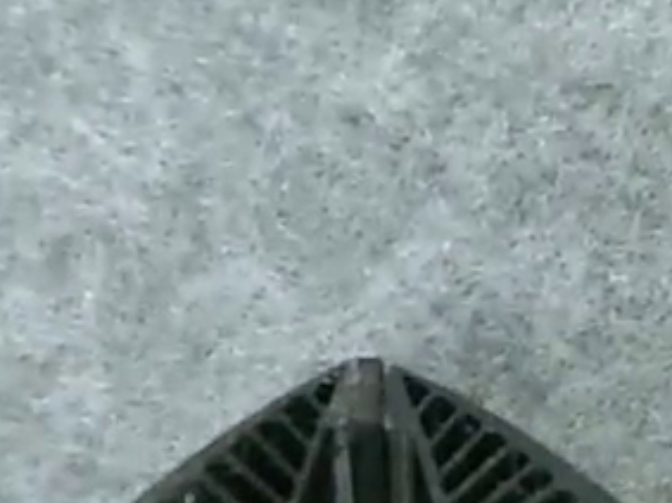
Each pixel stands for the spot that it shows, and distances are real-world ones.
How far is the point at (430, 72) from the point at (191, 309)?
Answer: 0.044 m
Guess how far the point at (86, 406) is from the lens.
Answer: 0.146 m
What is the direct line distance between the point at (231, 228) and the point at (86, 406)?
Answer: 0.030 m
Can you tell how far the point at (53, 34) is from the camera?
Answer: 0.142 m
distance camera the point at (89, 93)
Answer: 0.143 m
Can you tell how far the point at (191, 309) is from the camera?
Answer: 0.145 m
How much distance separates the camera from the point at (430, 72)?
Answer: 0.142 m
